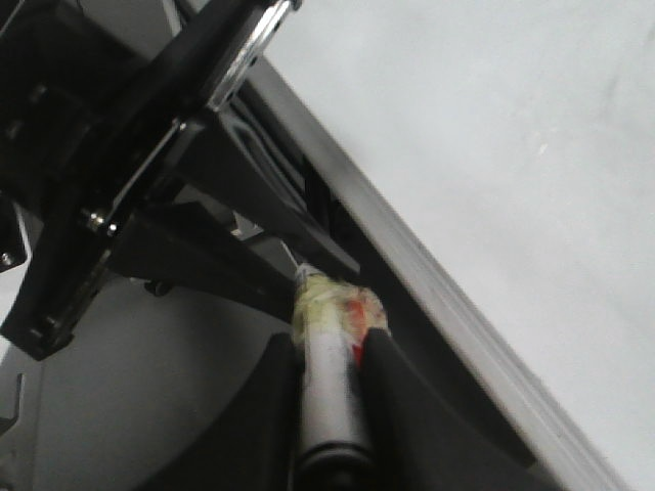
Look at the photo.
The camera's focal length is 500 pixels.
From where this photo was taken, how far away is pixel (526, 357)? I need it in mm. Just the number.
=> 197
How much distance separates the camera from pixel (44, 150)? I need it in mm. Just the number.
=> 146
I want to know how far pixel (3, 70) is from the camera. I need it in mm. Just the number.
=> 143
Pixel (3, 70) and pixel (27, 311): distance? I need it in mm. Just the number.
=> 79
Please tell me the depth of pixel (475, 452) as seen from the camera. I need it in mm. Just the number.
=> 68
Compare the depth of pixel (249, 385) and pixel (556, 301). Which is farther?
=> pixel (556, 301)
Tell me the distance between pixel (475, 452) and pixel (44, 150). I need it in mm. Just the number.
=> 139
I'm wondering how far pixel (526, 357) is from pixel (249, 385). I need it in mm. Just the number.
=> 143
